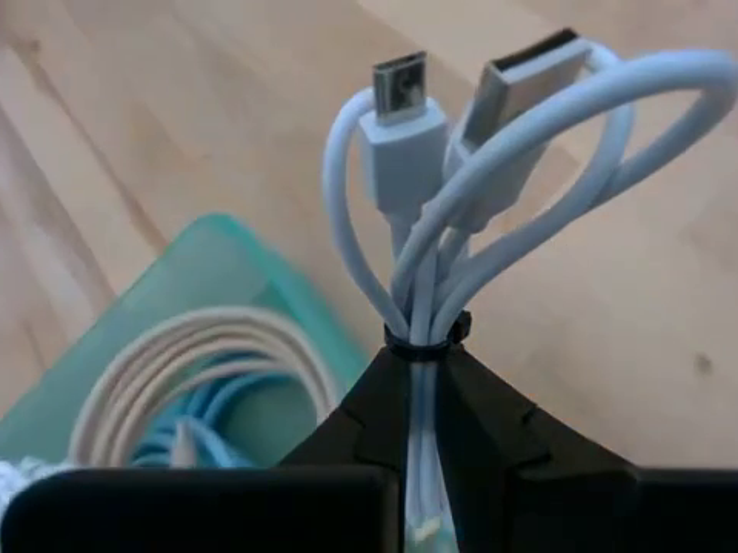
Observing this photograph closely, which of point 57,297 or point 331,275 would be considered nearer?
point 331,275

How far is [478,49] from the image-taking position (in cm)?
26.2

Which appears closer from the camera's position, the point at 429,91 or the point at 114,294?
the point at 429,91

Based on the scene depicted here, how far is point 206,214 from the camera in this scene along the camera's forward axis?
305mm

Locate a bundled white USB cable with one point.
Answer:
(491,169)

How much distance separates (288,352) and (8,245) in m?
0.290

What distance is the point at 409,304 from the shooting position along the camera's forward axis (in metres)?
0.099

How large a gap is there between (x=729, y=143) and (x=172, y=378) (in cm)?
26.8

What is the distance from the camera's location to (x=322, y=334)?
22.8 cm

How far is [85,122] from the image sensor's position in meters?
0.368

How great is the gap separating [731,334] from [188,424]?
0.229 meters

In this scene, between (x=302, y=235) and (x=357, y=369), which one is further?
(x=302, y=235)

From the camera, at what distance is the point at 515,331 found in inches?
8.79

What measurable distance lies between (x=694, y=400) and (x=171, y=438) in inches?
8.79

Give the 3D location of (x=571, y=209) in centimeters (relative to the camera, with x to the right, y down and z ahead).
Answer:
(3.6, -1.2, 8.7)

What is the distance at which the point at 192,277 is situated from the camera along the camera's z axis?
231mm

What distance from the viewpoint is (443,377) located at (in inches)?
3.44

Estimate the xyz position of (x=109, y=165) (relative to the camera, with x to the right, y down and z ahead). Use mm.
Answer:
(-182, -78, 347)
